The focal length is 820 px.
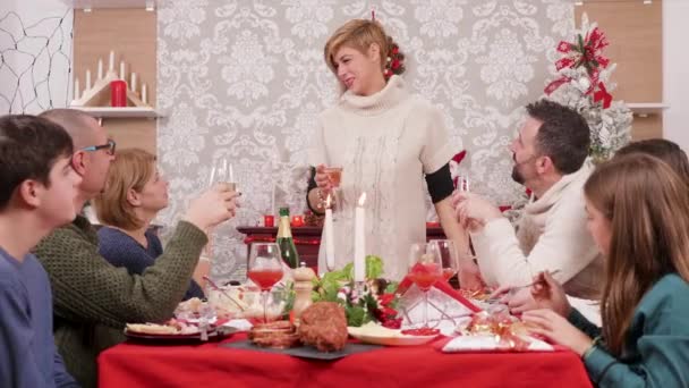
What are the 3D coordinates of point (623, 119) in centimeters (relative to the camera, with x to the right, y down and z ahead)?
(155, -41, 457)

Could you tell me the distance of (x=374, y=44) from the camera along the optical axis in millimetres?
3215

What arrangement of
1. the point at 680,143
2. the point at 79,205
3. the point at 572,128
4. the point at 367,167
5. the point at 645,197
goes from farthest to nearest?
1. the point at 680,143
2. the point at 367,167
3. the point at 572,128
4. the point at 79,205
5. the point at 645,197

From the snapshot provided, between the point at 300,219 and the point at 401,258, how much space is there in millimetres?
1574

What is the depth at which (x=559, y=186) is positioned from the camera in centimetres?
250

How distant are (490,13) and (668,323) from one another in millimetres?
3920

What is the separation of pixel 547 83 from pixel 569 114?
102 inches

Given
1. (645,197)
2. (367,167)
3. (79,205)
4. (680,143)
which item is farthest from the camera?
(680,143)

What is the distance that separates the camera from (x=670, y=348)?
1.51 m

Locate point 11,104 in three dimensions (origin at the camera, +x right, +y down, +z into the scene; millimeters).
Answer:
(-2118, -566, 5238)

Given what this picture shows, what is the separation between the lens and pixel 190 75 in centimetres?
526

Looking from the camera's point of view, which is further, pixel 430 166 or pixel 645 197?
pixel 430 166

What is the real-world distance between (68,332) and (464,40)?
3.81m

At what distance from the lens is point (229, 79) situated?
5.25m

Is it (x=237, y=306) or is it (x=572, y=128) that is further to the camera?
(x=572, y=128)

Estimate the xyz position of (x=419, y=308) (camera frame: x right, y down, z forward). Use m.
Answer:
(0.18, 0.28, 2.00)

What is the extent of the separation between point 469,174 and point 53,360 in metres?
3.76

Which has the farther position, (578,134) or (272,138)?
(272,138)

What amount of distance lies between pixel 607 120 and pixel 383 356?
10.8ft

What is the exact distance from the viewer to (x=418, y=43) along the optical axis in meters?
5.21

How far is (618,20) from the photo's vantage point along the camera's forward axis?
16.9ft

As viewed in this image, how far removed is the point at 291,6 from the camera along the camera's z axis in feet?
17.3

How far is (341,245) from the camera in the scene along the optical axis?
325 cm
